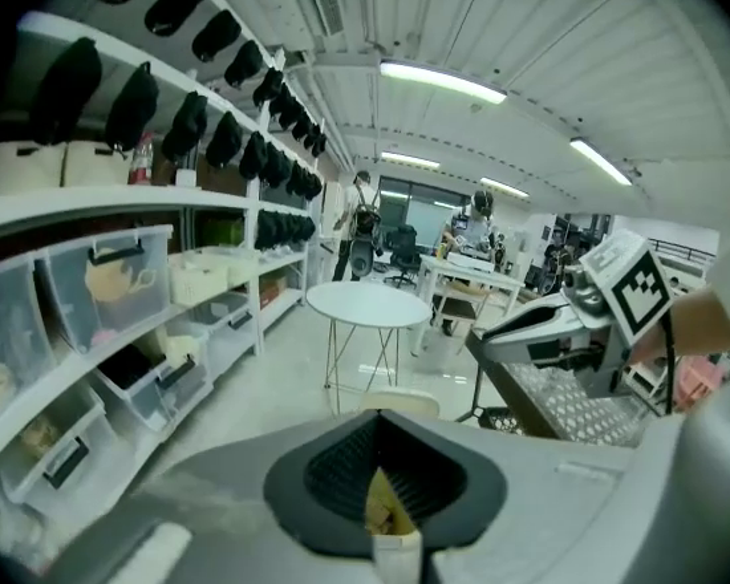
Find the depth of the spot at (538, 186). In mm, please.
It's about 3316 millimetres away.
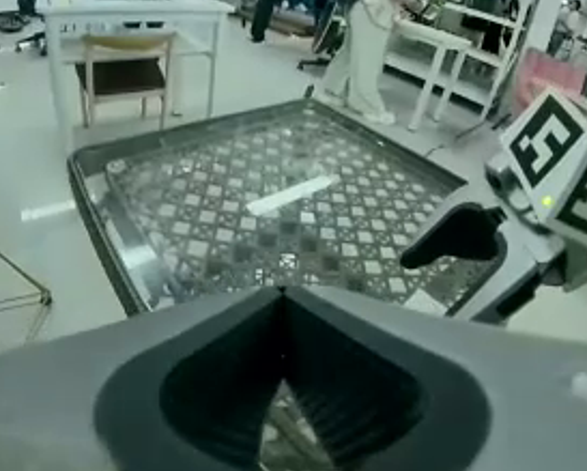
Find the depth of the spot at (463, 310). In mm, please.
It's about 238 millimetres away.
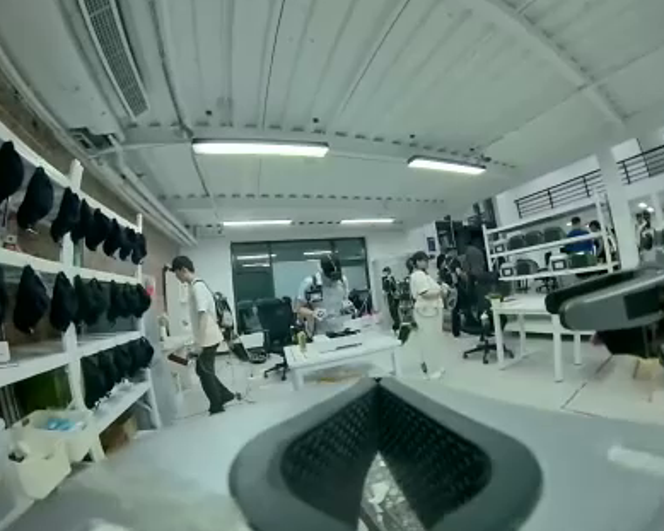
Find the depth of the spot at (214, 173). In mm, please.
It's about 3198 millimetres away.
